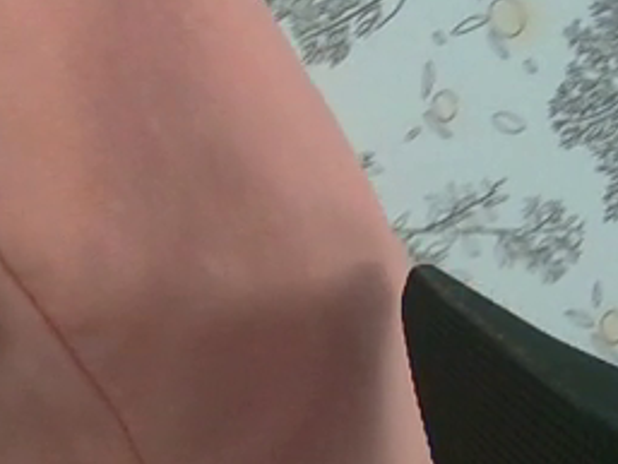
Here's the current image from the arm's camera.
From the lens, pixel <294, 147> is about 169 mm away.
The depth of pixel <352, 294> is 177 mm.
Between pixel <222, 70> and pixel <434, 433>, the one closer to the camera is pixel <434, 433>.
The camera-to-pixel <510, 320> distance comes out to 120 mm.
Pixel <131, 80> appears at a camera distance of 155 mm.
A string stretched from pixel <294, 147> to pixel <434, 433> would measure 58 mm.
